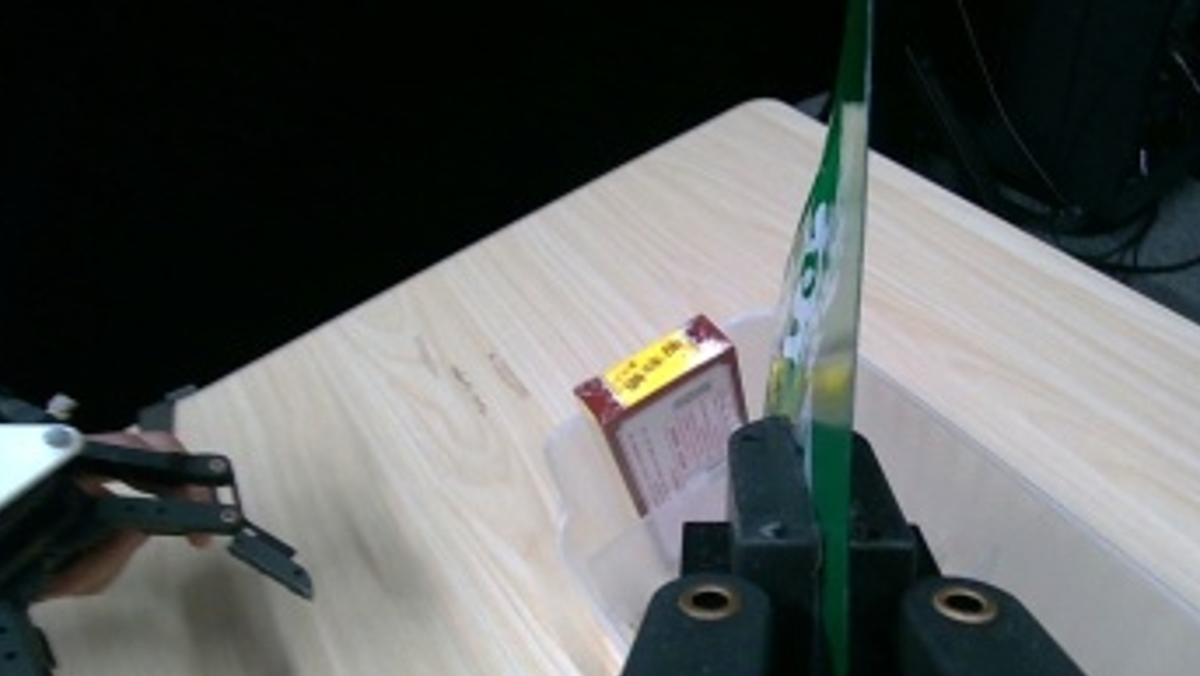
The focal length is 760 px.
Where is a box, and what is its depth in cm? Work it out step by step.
Pixel: (662, 404)
Edges: (610, 450), (739, 374)
Size in pixels = sqrt((739 - 610)**2 + (450 - 374)**2) = 150 px
Physical size ~ 5.9 cm
Distance from the camera = focal length * physical size / size in pixels = 760 * 5.9 / 150 = 29.9 cm
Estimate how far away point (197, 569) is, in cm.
41.8
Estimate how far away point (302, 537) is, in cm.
42.0
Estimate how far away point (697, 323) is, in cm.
29.8
